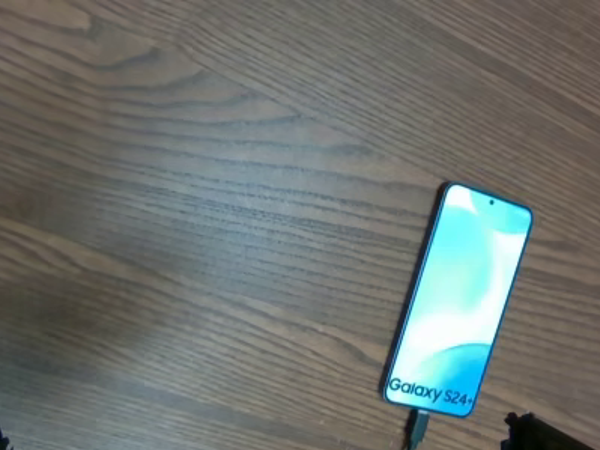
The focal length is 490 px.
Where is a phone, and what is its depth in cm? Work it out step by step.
Pixel: (478, 232)
Edge pixels: (424, 408), (490, 195)
Apparent span = sqrt((490 - 424)^2 + (408 - 195)^2) = 223 px
True span ≈ 15.5 cm
Distance from the camera = focal length * true span / apparent span = 490 * 15.5 / 223 = 34.1 cm
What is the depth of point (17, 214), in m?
0.275
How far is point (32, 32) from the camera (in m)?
0.265
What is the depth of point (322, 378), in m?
0.333
